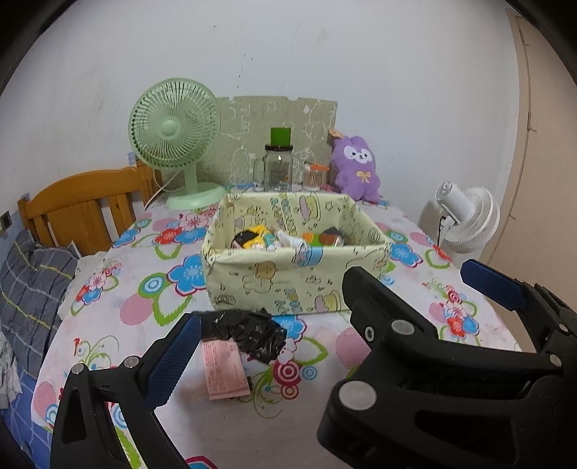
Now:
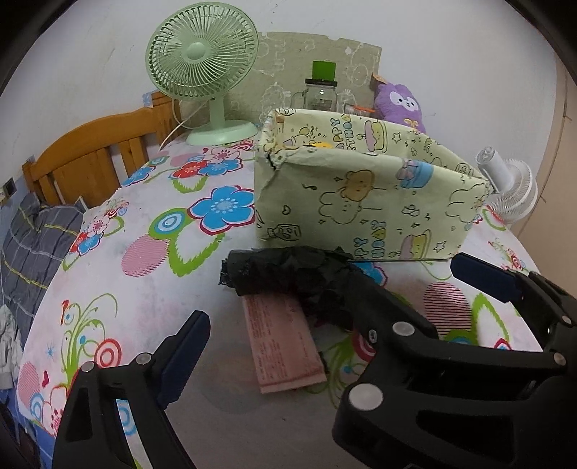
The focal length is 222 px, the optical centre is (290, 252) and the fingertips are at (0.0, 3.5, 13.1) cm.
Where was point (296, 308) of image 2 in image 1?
[233, 348]
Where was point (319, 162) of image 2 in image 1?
[235, 260]
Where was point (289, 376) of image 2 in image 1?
[227, 390]
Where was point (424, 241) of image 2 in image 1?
[335, 298]
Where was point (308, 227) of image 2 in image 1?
[239, 296]
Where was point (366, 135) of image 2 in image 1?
[302, 208]
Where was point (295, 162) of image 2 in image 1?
[220, 261]
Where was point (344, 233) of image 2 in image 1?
[266, 299]
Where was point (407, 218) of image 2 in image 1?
[312, 285]
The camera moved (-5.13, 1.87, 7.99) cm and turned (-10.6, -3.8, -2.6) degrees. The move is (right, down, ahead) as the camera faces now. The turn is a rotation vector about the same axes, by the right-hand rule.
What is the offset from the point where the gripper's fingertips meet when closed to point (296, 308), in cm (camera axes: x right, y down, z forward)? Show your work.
In image 1: (233, 348)
Lens distortion: too large to triangulate
Depth by eye ≈ 14.6 cm
Right of the camera = (x − centre x) × depth ÷ focal length = (296 − 290) × 14.6 ÷ 222 = 0.4 cm
Down from the camera = (y − centre y) × depth ÷ focal length = (308 − 252) × 14.6 ÷ 222 = 3.7 cm
From the fingertips = (right, down, depth) − fingertips = (0.4, 3.7, 14.6) − (0.0, 3.5, 13.1) = (0.4, 0.2, 1.5) cm
Would closing now pinch that exact spot? maybe
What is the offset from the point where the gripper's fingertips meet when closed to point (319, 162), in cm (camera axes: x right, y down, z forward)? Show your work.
In image 1: (235, 260)
Lens distortion: small
Corrected for the turn = (235, 260) rotated by (10.6, 3.8, 2.6) degrees = (251, 217)
Shift in x = 251 − 319 = -68 px
Pixels from centre = 251 − 290 = -39 px
Depth = (focal length × move right − pixels from centre × move ahead) ÷ shift = (222 × (-5.13) − (-39) × 7.99) ÷ (-68) = (-1138.86 − (-311.61)) ÷ (-68) = -827.25 ÷ (-68) = 12.2 cm
Right of the camera ≈ 1.7 cm
Down from the camera ≈ -5.2 cm
From the fingertips = (right, down, depth) − fingertips = (1.7, -5.2, 12.2) − (0.0, 3.5, 13.1) = (1.7, -8.7, -0.9) cm
Would closing now pinch that exact spot? no
